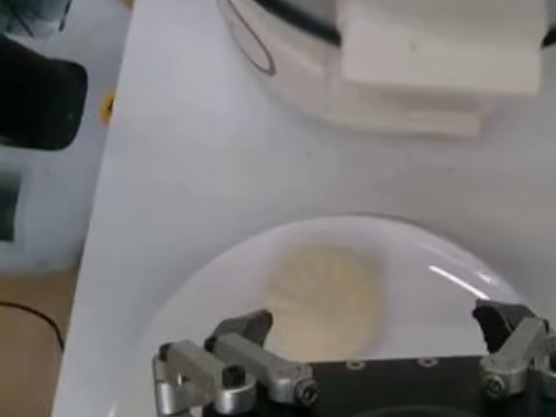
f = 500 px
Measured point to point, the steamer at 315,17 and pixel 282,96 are 6 inches apart.
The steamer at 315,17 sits 9 inches from the camera.
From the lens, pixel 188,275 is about 15 inches away.
